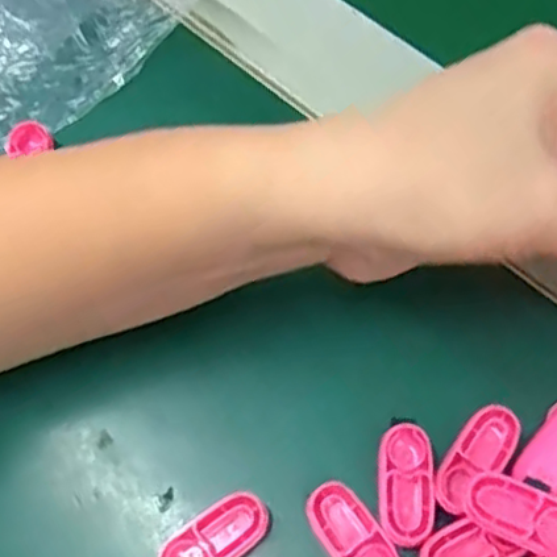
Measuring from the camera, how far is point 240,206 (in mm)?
200

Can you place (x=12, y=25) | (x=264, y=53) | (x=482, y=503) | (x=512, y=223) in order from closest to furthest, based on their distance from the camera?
(x=512, y=223) < (x=482, y=503) < (x=12, y=25) < (x=264, y=53)

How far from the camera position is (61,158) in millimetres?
215

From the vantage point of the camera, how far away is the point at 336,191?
0.648 ft

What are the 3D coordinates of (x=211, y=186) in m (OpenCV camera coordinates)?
(-0.017, -0.023, 0.201)

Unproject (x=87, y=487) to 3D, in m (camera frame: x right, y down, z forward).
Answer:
(-0.058, 0.063, 0.246)

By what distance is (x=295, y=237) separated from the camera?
20.4 cm

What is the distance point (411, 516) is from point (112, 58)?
204 millimetres

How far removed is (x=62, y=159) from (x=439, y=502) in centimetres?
14.3

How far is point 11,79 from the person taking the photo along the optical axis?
300 millimetres

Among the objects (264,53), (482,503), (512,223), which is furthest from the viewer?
(264,53)

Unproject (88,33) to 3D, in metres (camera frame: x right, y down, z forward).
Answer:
(-0.075, -0.098, 0.318)

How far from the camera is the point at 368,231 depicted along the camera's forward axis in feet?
0.649

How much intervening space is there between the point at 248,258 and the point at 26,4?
137 mm

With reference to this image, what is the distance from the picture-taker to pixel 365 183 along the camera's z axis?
0.644 feet

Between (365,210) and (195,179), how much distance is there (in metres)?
0.044

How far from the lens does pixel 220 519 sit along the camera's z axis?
232 mm

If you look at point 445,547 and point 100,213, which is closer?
point 100,213

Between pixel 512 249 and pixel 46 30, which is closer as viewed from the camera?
pixel 512 249

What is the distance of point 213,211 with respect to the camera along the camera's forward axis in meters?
0.200

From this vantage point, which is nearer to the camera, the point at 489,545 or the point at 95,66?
the point at 489,545

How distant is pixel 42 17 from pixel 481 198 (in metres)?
0.180

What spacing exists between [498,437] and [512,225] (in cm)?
7.4
